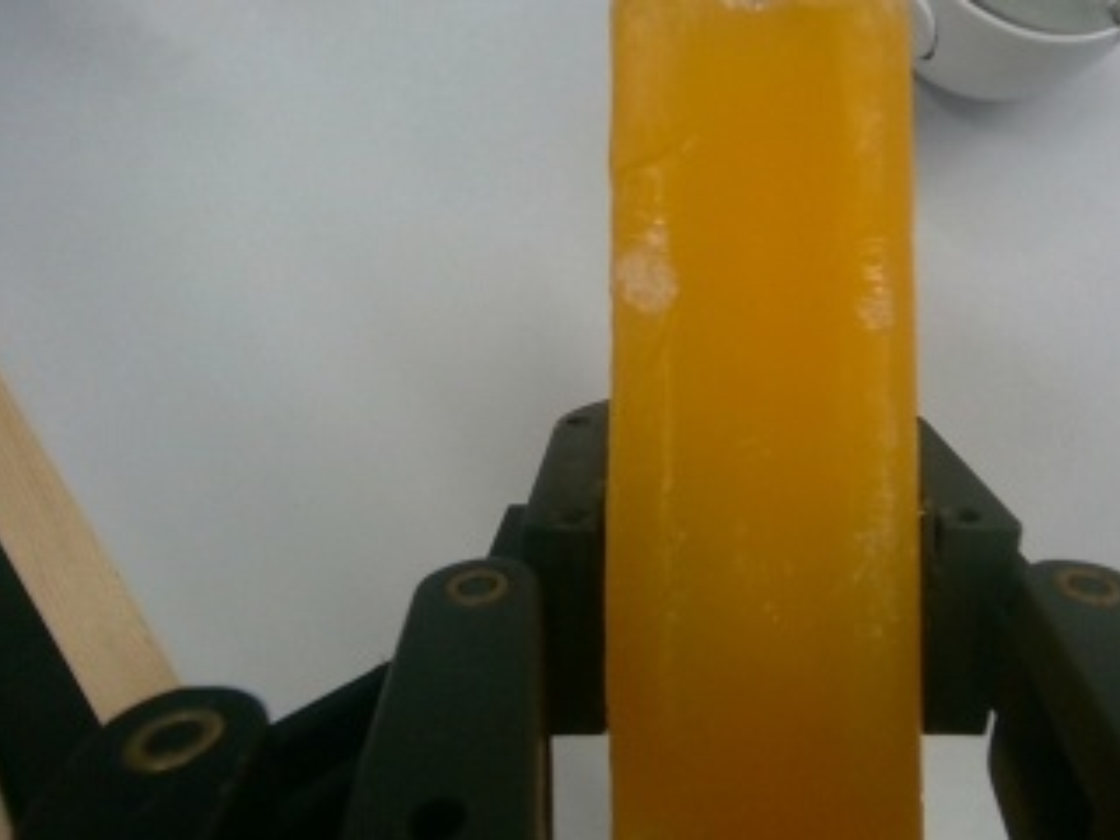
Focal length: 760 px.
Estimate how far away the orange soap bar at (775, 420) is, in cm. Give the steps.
Actual size ≈ 2.8 cm
Edges: (614, 420), (911, 420)
Size in the image = 911 − 614 = 297 px
Distance = focal length × actual size / size in the image = 760 × 2.8 / 297 = 7.2 cm
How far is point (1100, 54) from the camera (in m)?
0.20
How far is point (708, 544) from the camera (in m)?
0.07
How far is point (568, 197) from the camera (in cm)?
23.1
